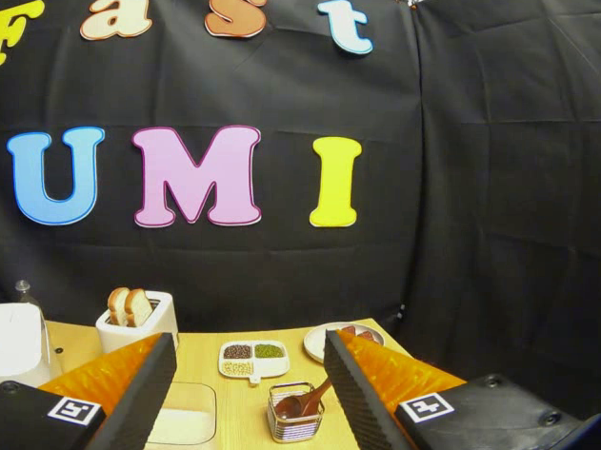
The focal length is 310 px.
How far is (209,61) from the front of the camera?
759 millimetres

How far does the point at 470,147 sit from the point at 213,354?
3.506 ft

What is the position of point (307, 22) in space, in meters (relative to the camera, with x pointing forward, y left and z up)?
(0.852, -0.058, 0.793)

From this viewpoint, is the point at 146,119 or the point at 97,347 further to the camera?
the point at 146,119

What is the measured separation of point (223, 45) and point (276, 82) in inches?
8.58

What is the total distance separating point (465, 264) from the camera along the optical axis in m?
0.944

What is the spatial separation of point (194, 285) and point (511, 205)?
3.356 ft

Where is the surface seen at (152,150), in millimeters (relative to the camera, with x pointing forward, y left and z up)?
(743, 398, 228)

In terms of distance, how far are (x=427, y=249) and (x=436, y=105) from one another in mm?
618

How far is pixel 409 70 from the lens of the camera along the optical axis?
1.022 m

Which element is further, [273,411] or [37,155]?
[37,155]

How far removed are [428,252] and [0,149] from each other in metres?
1.471

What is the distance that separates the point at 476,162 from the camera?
3.003 ft

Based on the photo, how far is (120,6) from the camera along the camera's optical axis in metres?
0.607

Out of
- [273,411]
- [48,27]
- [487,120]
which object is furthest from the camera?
[487,120]

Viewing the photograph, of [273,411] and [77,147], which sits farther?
[77,147]

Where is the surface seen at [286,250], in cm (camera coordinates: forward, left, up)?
(91.1, 4.1, -8.7)

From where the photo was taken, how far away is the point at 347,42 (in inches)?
36.23

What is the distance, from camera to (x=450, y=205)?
1.007 meters

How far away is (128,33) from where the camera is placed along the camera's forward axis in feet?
2.117

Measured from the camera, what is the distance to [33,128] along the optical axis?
574 mm

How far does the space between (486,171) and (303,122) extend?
647mm

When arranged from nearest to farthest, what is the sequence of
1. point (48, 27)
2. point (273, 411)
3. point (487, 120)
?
point (273, 411), point (48, 27), point (487, 120)
